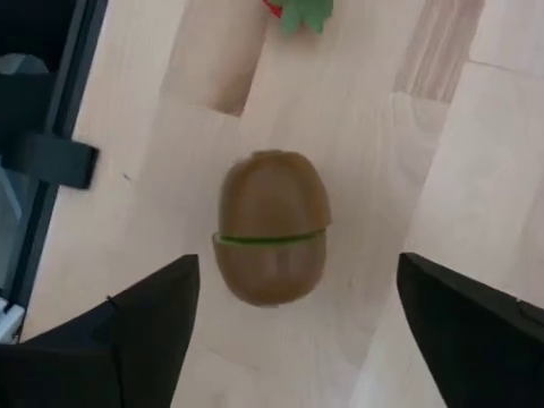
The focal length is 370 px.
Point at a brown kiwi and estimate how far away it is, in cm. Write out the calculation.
Location: (274, 217)
Endpoints: (261, 305), (283, 152)
Span in the image = √((283 − 261)² + (305 − 152)²) = 155 px
Physical span ≈ 6.2 cm
Distance from the camera = focal length × physical span / span in the image = 370 × 6.2 / 155 = 14.8 cm
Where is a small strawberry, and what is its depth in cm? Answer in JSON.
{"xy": [291, 16], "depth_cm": 15.9}
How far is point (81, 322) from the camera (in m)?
0.065
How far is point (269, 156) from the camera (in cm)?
14.6
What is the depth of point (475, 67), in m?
0.165
